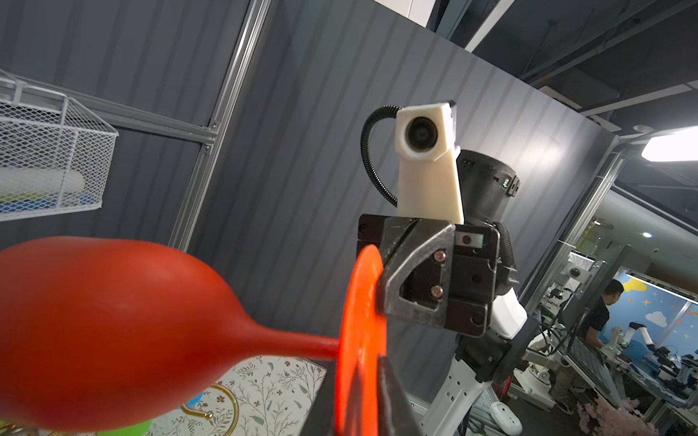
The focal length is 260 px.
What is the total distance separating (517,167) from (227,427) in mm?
910

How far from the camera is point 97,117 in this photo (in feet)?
1.278

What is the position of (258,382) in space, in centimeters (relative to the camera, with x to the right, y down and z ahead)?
(-22.2, 38.4, 65.4)

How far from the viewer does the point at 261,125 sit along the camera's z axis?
2.493ft

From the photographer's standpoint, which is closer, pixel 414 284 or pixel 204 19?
pixel 414 284

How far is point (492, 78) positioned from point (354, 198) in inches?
18.65

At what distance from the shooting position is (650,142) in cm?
57.7

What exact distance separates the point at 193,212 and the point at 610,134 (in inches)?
46.95

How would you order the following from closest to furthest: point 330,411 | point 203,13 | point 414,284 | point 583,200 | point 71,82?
point 330,411 < point 414,284 < point 71,82 < point 203,13 < point 583,200

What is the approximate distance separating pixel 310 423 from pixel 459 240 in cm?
15.4

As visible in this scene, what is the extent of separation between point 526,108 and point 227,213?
2.923 feet

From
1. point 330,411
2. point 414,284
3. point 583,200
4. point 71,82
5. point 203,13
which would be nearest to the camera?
point 330,411

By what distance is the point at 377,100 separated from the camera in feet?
2.363

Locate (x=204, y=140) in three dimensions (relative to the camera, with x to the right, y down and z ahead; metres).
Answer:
(-0.388, -0.193, 0.725)

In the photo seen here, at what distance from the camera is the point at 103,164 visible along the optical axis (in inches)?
14.70

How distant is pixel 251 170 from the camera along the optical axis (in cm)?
78.2

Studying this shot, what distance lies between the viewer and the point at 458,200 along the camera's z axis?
18.5cm

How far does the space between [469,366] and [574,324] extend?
381 mm

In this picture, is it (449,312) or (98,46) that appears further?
(98,46)

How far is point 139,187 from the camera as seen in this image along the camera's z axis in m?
0.612

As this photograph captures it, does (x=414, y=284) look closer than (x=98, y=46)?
Yes

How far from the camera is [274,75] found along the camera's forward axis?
2.416ft

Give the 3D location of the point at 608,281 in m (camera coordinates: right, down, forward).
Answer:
(0.618, 0.140, 0.594)
